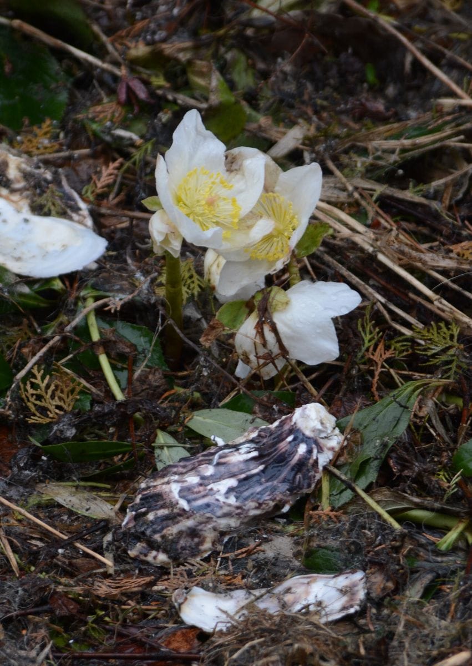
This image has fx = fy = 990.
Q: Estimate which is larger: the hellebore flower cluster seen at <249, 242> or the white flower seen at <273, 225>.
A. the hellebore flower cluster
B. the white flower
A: A. the hellebore flower cluster
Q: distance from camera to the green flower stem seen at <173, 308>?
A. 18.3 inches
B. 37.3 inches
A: A. 18.3 inches
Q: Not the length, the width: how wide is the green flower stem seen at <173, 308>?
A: 0.3 inches
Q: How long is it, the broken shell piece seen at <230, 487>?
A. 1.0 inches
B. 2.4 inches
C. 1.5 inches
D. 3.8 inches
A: D. 3.8 inches
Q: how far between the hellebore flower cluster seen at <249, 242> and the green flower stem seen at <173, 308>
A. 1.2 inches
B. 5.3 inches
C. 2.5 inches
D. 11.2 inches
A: C. 2.5 inches
